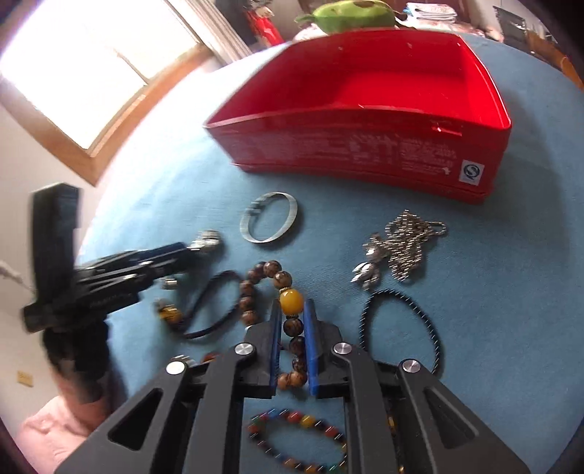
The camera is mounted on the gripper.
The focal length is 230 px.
<question>Depth reading at the point at (166, 345) (inches)? Round it. Just the number.</question>
<answer>7</answer>
<question>Does the point at (311, 237) fall at a range of less than 10 in from the camera? Return a boolean.</question>
<answer>true</answer>
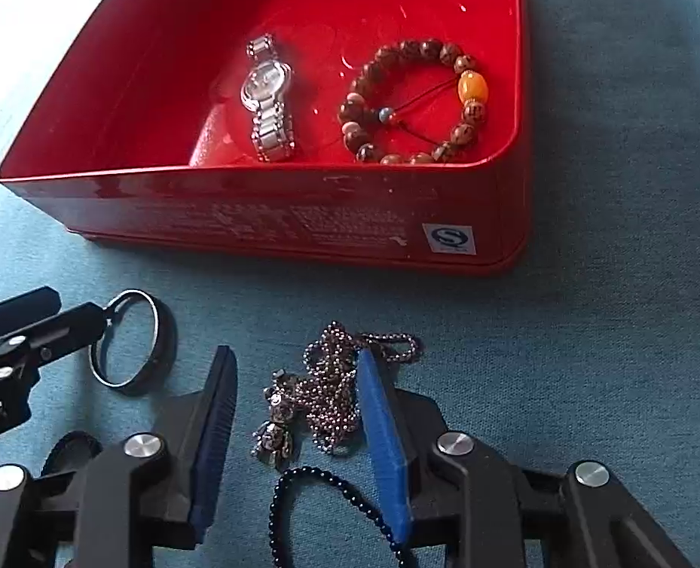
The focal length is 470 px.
<question>Depth reading at the point at (178, 197) (inches)? Round it. Just the number.</question>
<answer>6</answer>
<question>Does the point at (514, 418) fall at a range of less than 10 in from the camera? Return a boolean.</question>
<answer>true</answer>
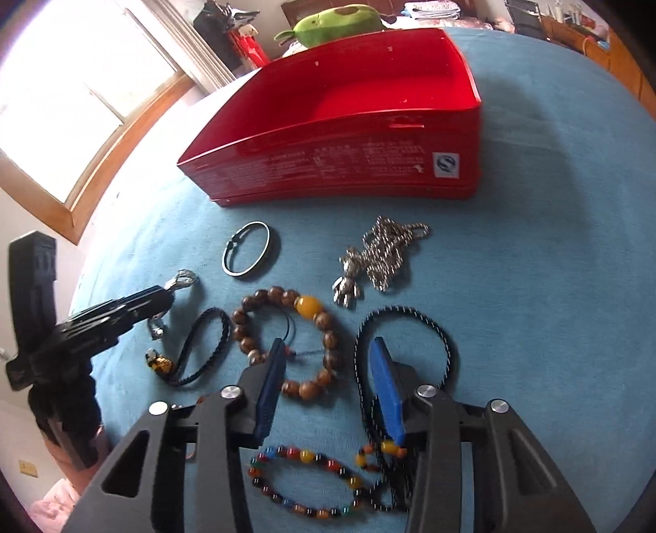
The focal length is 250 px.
<question>Depth reading at the point at (140, 146) (inches)? Round it. Just the number.</question>
<answer>43</answer>
<question>Does the point at (373, 284) fall at a range of less than 10 in from the camera? Return a boolean.</question>
<answer>true</answer>
